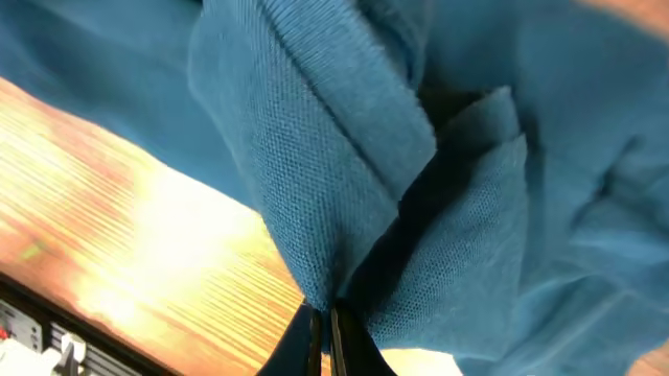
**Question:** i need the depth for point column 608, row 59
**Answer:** About 158 mm

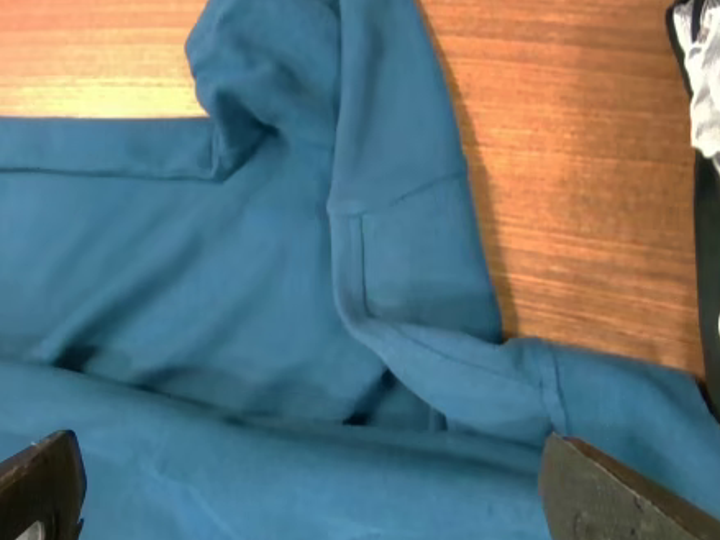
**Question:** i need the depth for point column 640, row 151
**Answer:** About 280 mm

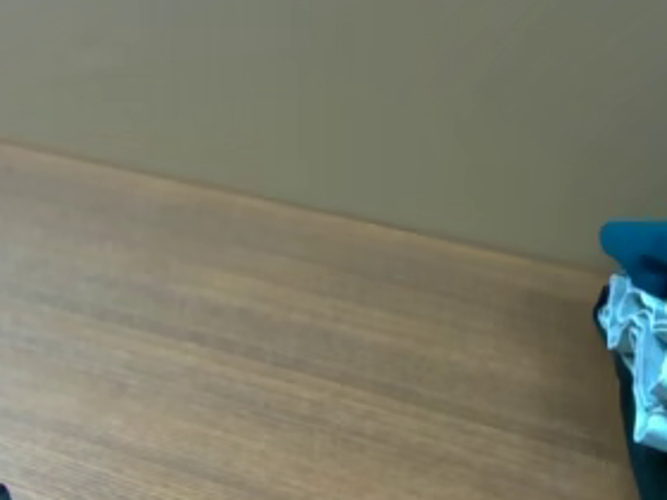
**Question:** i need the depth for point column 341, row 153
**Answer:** About 646 mm

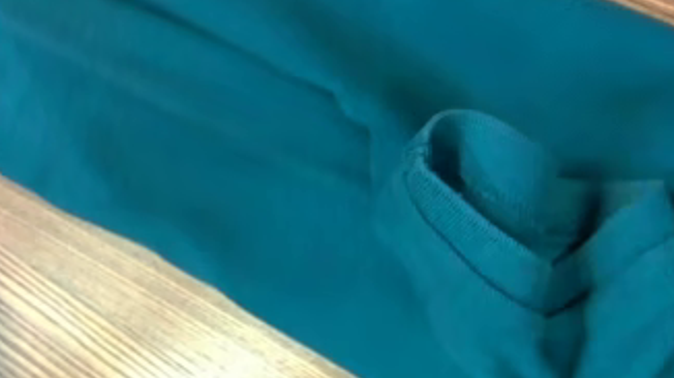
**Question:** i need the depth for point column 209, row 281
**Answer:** About 338 mm

